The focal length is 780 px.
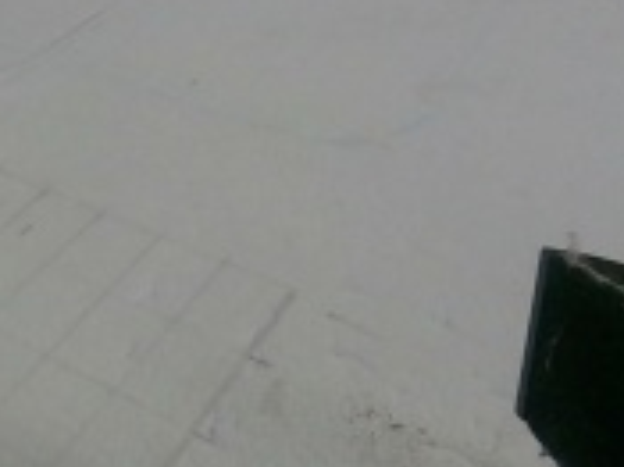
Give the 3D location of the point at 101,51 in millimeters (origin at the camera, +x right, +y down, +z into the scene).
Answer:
(-76, -66, 275)

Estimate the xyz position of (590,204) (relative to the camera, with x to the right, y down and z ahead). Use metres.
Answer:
(0.072, -0.007, 0.227)

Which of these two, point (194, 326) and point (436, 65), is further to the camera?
point (436, 65)

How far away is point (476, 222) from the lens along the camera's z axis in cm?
21.8

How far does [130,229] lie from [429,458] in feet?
0.313

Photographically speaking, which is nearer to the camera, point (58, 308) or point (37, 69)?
point (58, 308)

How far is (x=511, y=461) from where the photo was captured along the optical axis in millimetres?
162

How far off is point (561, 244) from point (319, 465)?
9.4 centimetres

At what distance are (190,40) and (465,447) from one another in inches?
7.10

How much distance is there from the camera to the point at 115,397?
0.162 m

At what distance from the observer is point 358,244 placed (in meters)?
0.207

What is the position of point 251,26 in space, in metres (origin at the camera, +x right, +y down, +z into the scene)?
(-0.024, -0.077, 0.294)

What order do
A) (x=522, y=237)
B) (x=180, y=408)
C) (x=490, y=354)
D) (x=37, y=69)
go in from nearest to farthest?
(x=180, y=408) → (x=490, y=354) → (x=522, y=237) → (x=37, y=69)

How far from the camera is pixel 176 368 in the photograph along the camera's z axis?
17.0 cm

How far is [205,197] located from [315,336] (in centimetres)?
5.7

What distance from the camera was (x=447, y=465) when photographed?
0.160 metres

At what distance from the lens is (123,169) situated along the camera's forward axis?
0.732ft

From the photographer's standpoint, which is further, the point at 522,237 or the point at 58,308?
the point at 522,237

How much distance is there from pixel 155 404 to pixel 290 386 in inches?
1.17

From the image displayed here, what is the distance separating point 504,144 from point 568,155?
1.7cm

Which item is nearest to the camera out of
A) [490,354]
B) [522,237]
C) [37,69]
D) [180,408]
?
[180,408]

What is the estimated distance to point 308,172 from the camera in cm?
22.8

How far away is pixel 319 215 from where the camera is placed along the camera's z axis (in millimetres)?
214
